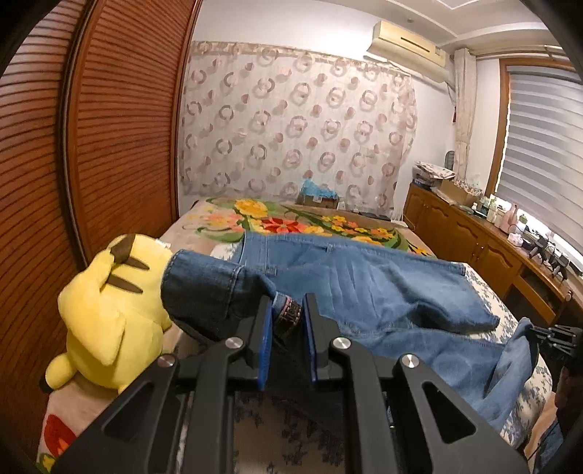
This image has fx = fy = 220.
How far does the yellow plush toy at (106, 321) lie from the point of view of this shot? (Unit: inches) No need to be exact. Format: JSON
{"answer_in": 11}

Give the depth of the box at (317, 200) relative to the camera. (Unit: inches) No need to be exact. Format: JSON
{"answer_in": 77}

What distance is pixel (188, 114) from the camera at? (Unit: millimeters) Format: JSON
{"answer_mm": 1688}

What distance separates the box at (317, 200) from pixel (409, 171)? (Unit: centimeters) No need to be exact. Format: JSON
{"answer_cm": 112}

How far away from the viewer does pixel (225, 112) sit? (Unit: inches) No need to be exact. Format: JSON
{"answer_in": 68}

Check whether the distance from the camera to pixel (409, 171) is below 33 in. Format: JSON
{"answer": false}

